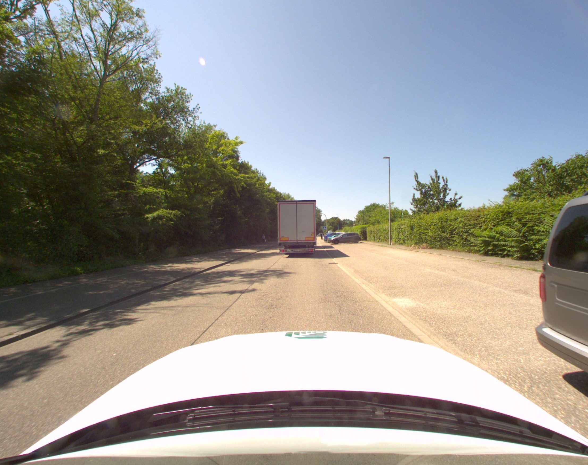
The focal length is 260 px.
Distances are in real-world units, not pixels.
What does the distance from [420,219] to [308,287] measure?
15611 mm

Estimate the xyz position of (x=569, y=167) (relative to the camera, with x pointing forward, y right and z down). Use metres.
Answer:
(10.08, 11.16, -2.61)

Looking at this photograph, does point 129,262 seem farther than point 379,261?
Yes

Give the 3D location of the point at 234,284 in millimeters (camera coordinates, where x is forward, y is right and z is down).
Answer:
(8061, -1837, 1596)

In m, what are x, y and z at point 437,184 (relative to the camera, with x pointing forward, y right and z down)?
(21.85, 12.34, -4.10)

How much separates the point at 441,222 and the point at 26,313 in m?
18.7

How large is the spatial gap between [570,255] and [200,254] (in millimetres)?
21146

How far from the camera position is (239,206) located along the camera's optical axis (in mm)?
37928

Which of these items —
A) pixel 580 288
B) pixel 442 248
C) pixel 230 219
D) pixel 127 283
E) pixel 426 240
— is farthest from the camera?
pixel 230 219

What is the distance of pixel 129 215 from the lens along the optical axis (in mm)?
15479

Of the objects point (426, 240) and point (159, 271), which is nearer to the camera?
point (159, 271)

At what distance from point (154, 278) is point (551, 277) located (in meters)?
10.6

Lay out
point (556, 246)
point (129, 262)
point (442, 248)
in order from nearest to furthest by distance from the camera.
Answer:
point (556, 246)
point (129, 262)
point (442, 248)

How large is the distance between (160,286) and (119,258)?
6.97 m

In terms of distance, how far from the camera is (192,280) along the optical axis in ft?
31.8

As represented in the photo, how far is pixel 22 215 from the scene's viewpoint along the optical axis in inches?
406

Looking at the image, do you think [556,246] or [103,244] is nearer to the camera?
[556,246]

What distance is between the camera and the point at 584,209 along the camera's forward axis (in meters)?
2.18

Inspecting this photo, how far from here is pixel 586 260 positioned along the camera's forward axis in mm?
2068

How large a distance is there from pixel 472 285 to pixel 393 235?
2021 cm

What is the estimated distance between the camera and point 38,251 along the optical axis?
11.3 metres

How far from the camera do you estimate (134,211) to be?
15.4 m

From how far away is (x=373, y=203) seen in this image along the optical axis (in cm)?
7679
